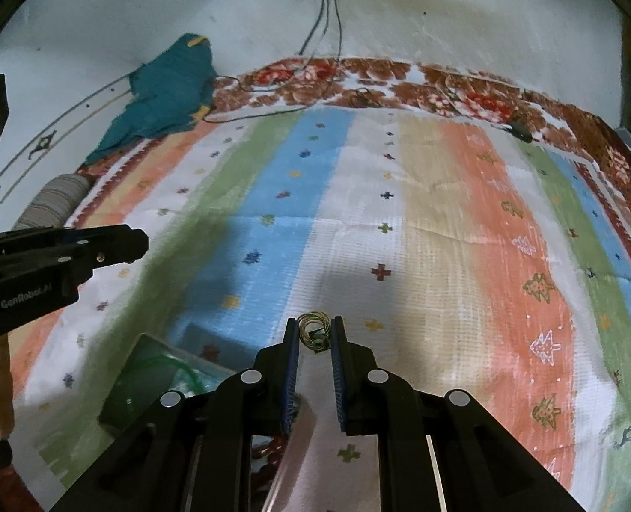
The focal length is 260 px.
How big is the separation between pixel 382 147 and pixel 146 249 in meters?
0.399

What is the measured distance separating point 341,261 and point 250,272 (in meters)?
0.097

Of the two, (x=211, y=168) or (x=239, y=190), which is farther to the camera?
(x=211, y=168)

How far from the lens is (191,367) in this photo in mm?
187

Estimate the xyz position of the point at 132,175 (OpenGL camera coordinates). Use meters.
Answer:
(-0.433, 0.196, -0.494)

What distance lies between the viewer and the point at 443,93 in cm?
56.9

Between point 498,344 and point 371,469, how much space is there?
15.7cm

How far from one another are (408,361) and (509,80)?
0.967 meters

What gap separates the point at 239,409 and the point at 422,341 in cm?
18.4

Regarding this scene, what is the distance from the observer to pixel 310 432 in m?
0.166

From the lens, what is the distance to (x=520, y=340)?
0.613 feet

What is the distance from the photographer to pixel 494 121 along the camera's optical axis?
1.641 ft

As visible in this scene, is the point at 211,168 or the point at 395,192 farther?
the point at 211,168

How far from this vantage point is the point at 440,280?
23.9cm

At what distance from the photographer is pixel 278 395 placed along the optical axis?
72 millimetres

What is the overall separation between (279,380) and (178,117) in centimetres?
83.2

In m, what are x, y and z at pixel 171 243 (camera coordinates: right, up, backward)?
(-0.195, 0.018, -0.320)

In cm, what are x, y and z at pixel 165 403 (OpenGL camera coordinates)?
(-4.5, -4.3, -6.0)

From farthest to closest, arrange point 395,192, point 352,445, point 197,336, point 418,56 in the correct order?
1. point 418,56
2. point 395,192
3. point 197,336
4. point 352,445

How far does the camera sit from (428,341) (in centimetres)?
20.4

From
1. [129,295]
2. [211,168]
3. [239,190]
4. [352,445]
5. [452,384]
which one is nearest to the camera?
[352,445]

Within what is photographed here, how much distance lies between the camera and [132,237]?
130 mm

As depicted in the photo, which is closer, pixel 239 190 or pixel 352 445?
pixel 352 445
